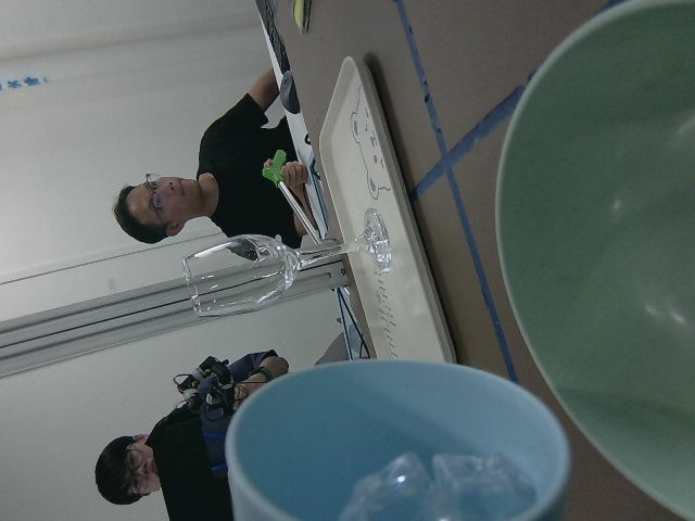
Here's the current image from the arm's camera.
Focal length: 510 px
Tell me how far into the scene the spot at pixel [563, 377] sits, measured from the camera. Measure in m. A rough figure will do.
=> Maybe 0.19 m.
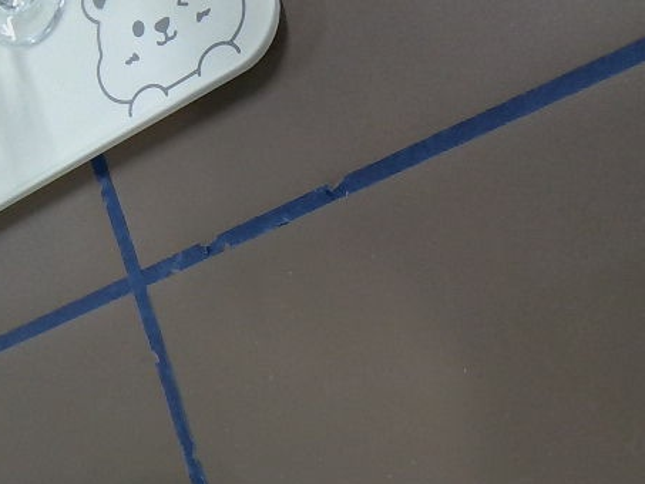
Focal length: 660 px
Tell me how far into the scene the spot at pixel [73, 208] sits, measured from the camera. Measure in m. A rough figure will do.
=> Maybe 0.41 m.
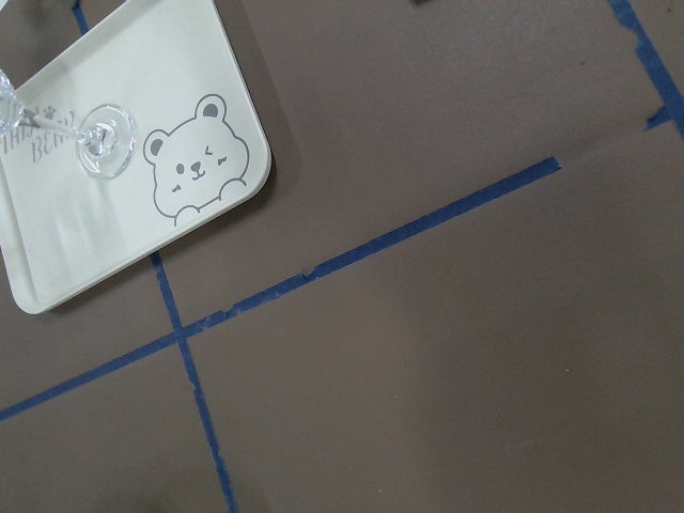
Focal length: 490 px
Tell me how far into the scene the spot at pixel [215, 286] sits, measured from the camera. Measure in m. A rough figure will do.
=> Maybe 0.41 m.
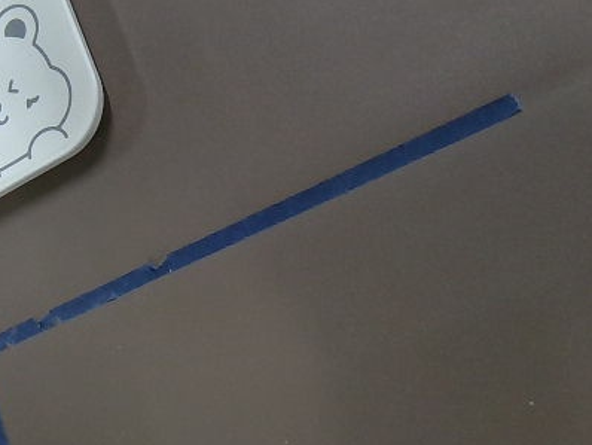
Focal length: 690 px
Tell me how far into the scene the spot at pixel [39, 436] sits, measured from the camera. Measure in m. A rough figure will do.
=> Maybe 0.38 m.
